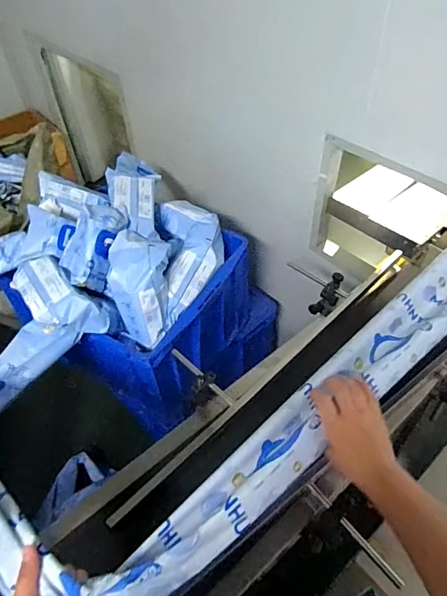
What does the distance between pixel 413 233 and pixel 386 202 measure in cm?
12.5

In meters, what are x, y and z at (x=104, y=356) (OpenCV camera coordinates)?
(-0.330, 0.162, 1.192)

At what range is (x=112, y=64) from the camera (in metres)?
2.236

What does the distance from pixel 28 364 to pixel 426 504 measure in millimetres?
811

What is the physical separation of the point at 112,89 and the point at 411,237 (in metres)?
1.920

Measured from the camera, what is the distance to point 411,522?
452 mm

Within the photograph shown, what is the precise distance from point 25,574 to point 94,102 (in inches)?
93.92

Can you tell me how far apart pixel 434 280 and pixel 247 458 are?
476 millimetres

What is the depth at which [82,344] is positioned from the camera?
3.918ft

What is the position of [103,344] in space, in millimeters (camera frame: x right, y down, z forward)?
(-329, 127, 1178)

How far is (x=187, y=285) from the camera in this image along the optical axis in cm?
104.9

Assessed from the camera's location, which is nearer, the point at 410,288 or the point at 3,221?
the point at 410,288

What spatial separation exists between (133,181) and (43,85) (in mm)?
1517

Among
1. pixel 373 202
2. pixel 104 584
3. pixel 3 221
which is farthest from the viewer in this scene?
pixel 3 221

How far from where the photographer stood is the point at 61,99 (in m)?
2.266

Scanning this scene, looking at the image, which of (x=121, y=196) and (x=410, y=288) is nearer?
(x=410, y=288)

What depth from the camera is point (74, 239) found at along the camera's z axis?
39.14 inches

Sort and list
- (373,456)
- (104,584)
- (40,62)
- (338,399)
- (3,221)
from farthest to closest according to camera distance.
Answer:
(40,62), (3,221), (338,399), (373,456), (104,584)

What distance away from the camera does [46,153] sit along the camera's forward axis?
1.477m

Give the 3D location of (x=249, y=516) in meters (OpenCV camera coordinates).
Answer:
(0.029, 0.245, 0.482)

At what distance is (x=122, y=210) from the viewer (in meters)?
1.075

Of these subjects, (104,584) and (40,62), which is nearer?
(104,584)

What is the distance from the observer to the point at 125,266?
98.5 centimetres
